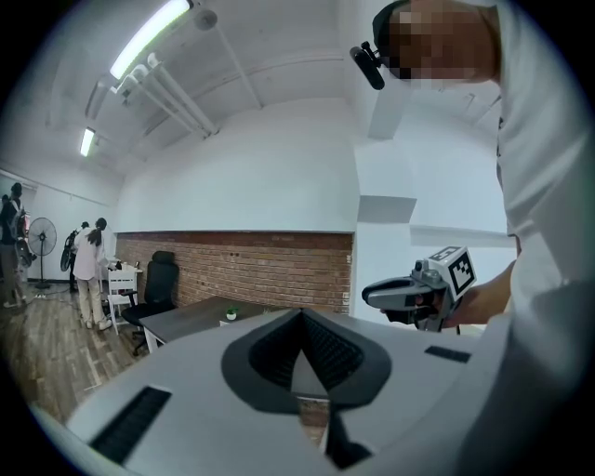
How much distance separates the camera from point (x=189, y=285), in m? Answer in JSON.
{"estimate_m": 1.41}
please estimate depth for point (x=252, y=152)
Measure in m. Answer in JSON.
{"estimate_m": 1.30}
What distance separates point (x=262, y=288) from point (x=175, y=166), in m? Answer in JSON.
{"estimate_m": 2.22}
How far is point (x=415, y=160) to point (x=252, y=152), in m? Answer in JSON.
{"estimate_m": 1.62}
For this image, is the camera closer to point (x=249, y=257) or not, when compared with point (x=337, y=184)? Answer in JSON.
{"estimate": false}
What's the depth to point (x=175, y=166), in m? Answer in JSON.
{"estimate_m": 1.59}
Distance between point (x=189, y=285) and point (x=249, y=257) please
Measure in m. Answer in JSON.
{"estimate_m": 0.95}
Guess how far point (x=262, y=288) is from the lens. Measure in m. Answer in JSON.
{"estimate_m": 1.23}
